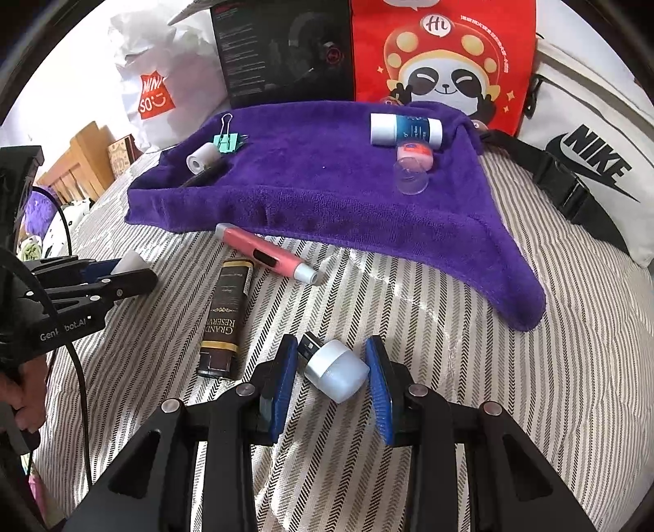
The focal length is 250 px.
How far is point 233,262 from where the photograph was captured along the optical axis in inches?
6.16

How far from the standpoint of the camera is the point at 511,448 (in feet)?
0.15

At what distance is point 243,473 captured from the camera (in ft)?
0.15

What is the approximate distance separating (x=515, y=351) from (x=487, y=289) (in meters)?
0.04

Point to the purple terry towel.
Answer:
[327, 192]

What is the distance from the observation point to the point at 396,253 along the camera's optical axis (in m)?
0.15

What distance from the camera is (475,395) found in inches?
4.13

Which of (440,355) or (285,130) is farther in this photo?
(285,130)

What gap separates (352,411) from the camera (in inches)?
4.27

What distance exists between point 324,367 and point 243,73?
415 millimetres

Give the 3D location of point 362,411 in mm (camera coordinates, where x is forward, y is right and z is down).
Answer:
(108, 15, 64)

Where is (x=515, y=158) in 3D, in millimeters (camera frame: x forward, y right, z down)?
(230, 234, -152)

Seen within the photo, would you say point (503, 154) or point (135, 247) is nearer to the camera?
point (135, 247)

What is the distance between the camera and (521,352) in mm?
113

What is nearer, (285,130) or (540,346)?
(540,346)

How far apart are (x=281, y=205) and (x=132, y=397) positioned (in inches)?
6.40

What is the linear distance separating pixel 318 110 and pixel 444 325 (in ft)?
0.95

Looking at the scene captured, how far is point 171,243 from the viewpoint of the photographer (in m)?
0.19
